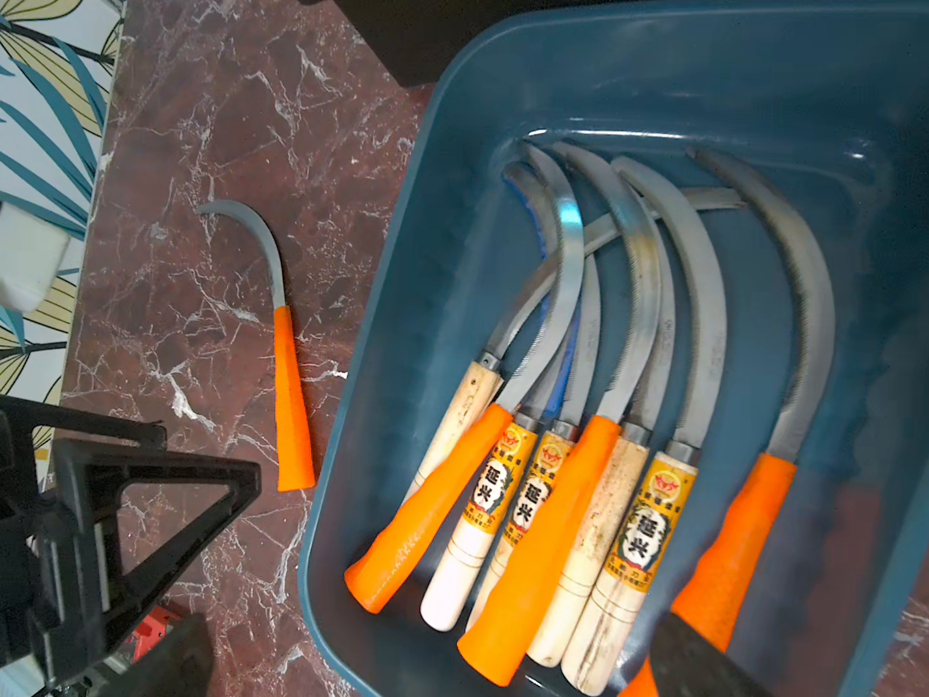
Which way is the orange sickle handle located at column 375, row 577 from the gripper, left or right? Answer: Left
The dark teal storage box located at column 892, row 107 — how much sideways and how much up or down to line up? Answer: 0.205 m right / 0.104 m up
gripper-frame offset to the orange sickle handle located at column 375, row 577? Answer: 0.034 m left / 0.135 m down / 0.134 m forward
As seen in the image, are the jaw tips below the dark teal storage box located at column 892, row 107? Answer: Yes
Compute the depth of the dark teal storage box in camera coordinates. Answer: Approximately 0.195 m
